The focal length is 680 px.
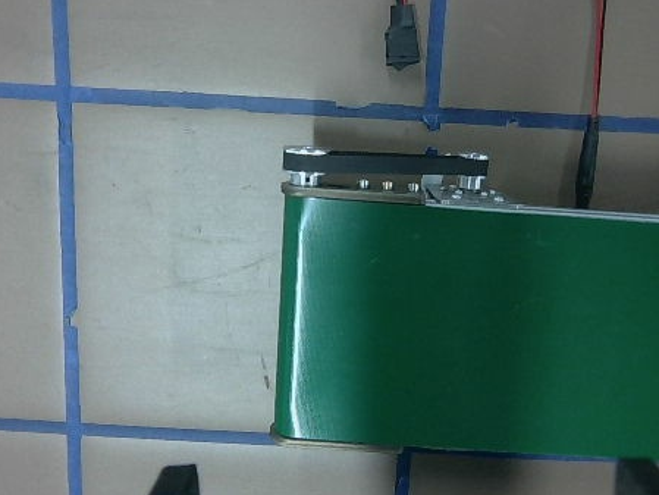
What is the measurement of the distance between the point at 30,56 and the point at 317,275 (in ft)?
0.774

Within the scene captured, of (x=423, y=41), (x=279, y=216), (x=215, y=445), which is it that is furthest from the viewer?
(x=215, y=445)

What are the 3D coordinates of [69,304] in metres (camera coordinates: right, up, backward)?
(-0.180, -0.040, -0.479)

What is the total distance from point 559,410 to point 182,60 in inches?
12.52

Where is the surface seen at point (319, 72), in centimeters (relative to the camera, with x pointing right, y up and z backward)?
(-0.7, 11.2, -43.5)

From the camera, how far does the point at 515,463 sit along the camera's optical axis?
496 mm

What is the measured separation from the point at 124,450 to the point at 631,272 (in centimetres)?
36.8

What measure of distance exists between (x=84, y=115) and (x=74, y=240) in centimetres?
8.5

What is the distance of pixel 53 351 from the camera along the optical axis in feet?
1.599

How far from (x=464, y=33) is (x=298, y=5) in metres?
0.106

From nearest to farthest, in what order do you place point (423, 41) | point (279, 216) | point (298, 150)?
point (298, 150)
point (423, 41)
point (279, 216)

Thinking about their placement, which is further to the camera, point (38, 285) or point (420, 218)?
point (38, 285)

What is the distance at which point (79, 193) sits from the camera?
460mm

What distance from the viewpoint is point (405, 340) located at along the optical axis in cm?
39.6

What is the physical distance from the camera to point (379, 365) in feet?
1.312

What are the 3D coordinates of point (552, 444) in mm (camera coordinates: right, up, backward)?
(134, -118, -408)

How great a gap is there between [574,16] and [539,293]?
17.8 centimetres

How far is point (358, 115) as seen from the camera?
0.440m

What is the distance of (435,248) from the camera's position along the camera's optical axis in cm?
38.4

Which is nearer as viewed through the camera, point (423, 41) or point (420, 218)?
point (420, 218)

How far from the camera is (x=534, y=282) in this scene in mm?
387

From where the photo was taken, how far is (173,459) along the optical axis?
0.505 m
